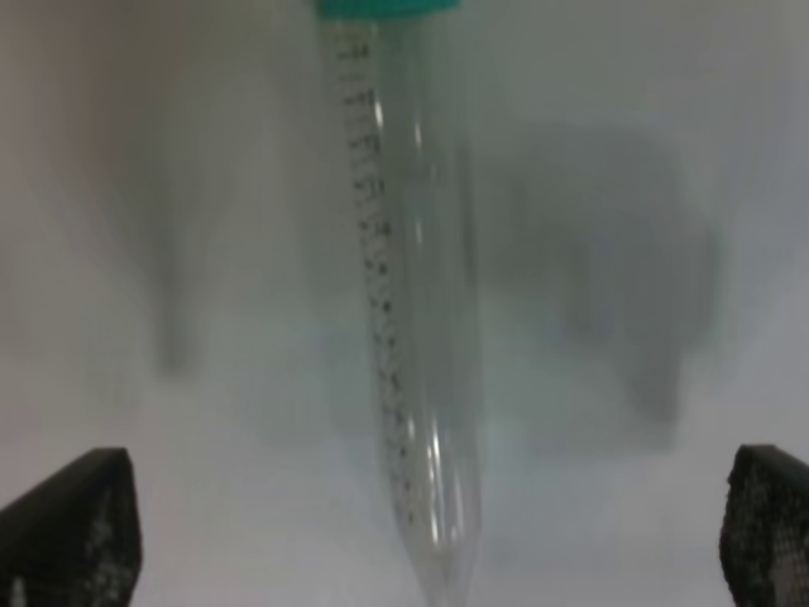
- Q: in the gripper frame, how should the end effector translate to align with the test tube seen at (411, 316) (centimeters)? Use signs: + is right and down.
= (-0.3, -1.6)
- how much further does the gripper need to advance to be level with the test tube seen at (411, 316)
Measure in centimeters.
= 3.8
